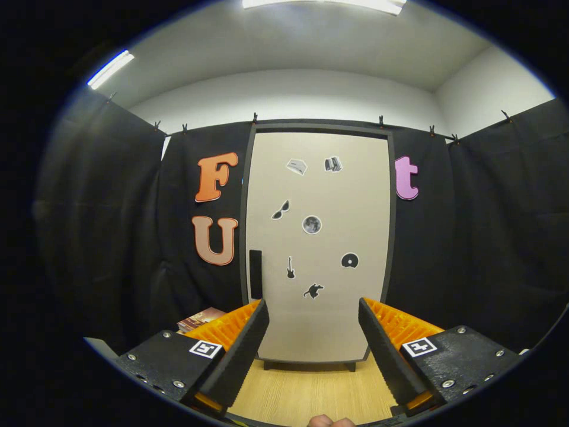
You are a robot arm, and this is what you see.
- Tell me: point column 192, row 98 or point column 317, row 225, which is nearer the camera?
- Point column 317, row 225.
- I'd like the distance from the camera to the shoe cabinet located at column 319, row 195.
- 0.436 m.
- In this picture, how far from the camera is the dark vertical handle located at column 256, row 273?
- 0.432 m.
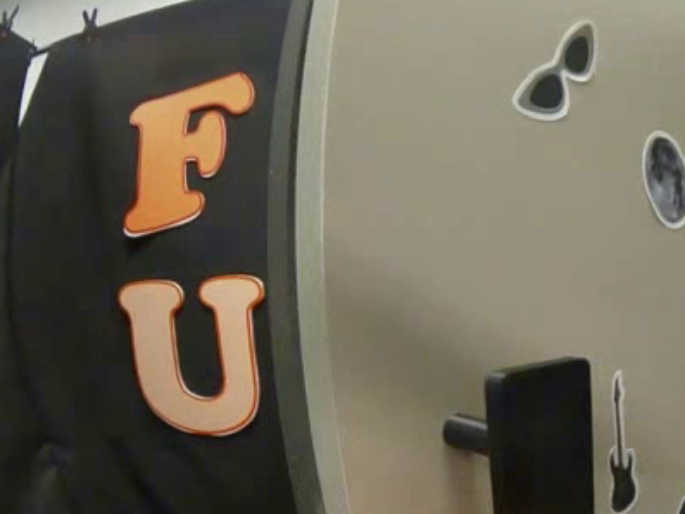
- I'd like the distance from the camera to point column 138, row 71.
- 1.061 m.
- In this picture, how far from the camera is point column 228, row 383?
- 0.872 m.
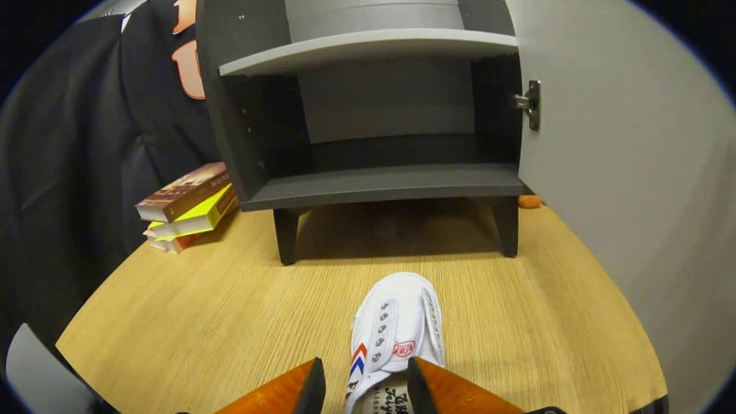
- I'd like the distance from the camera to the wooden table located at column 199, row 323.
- 0.287 m.
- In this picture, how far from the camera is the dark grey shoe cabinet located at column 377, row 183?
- 0.327 m.
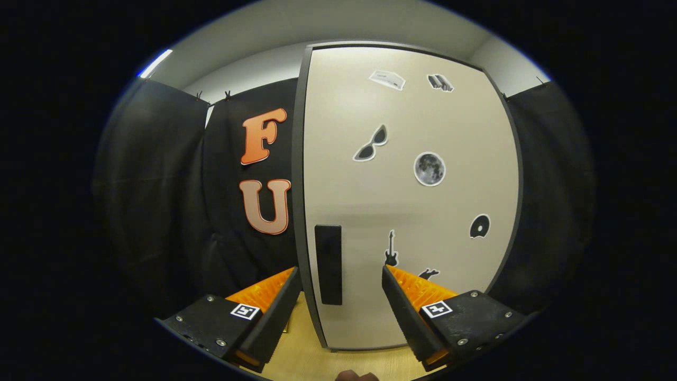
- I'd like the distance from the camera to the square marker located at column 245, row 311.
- 0.060 m.
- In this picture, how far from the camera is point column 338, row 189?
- 0.207 m.
